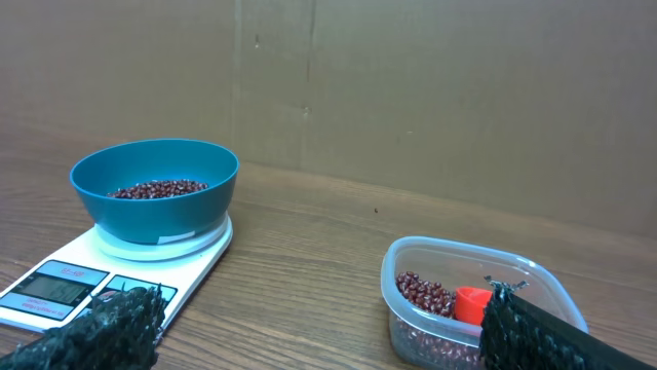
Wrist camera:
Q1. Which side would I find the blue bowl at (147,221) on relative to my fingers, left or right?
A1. left

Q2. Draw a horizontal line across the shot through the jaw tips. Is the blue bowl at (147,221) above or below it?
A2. above

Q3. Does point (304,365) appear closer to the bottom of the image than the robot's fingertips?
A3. yes

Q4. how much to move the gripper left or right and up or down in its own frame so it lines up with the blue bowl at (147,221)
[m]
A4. left 0.167m; down 0.089m

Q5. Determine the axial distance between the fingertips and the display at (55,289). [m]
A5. 0.160m

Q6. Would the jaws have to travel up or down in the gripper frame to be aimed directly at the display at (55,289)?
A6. down

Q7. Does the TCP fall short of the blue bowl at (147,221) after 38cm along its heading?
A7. no

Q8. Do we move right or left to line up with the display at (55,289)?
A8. left

